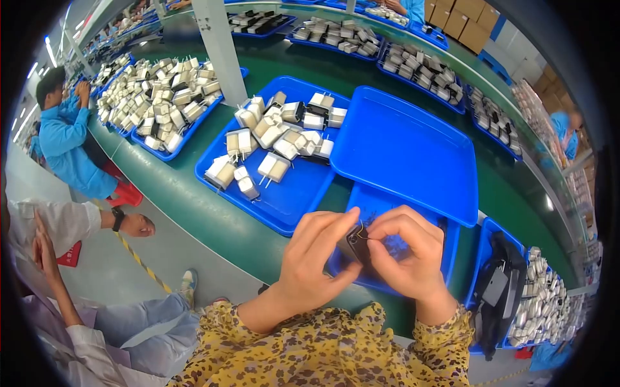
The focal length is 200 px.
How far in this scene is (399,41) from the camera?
78.8 centimetres

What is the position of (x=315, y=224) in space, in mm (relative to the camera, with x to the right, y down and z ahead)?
(7, 29, 198)

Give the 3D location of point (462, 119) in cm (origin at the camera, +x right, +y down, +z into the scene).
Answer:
(60.8, -30.3, 56.2)

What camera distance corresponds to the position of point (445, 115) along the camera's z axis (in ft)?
1.795

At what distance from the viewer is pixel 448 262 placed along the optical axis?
1.001 feet

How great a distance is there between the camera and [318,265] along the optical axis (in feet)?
0.582

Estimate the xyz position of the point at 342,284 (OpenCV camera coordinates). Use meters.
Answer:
(0.038, 0.099, 0.204)

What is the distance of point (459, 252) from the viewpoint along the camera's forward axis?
1.004 feet

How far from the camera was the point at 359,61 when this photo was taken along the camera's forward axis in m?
0.631

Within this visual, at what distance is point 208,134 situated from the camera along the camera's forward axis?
1.403 feet

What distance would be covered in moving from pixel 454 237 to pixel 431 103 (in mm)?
506

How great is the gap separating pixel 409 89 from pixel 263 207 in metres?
0.645

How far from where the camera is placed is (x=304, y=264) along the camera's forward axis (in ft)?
0.575

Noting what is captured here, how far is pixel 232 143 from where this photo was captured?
0.340 metres
